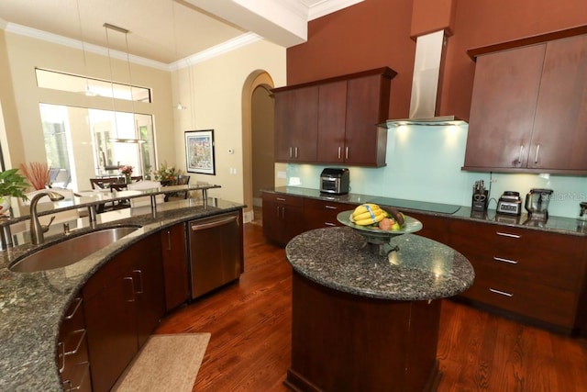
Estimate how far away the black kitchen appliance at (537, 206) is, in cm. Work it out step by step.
Edge pixels: (539, 188), (539, 220)
Actual size ≈ 29.3 cm
Size in the image = 220 - 188 = 32 px
Focal length ≈ 270 px
Distance = focal length · actual size / size in the image = 270 · 29.3 / 32 = 247.2 cm
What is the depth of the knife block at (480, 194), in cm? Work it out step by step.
Edge pixels: (481, 179), (479, 212)
Actual size ≈ 32.8 cm
Size in the image = √((481 - 479)² + (212 - 179)²) = 33 px
Distance = focal length · actual size / size in the image = 270 · 32.8 / 33 = 268.4 cm
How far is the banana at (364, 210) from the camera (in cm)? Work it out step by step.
Edge pixels: (352, 213), (379, 207)
Actual size ≈ 15.5 cm
Size in the image = √((379 - 352)² + (213 - 207)²) = 28 px
Distance = focal length · actual size / size in the image = 270 · 15.5 / 28 = 149.5 cm
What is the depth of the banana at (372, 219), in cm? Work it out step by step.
Edge pixels: (355, 224), (386, 215)
Actual size ≈ 17.2 cm
Size in the image = √((386 - 355)² + (224 - 215)²) = 32 px
Distance = focal length · actual size / size in the image = 270 · 17.2 / 32 = 145.1 cm
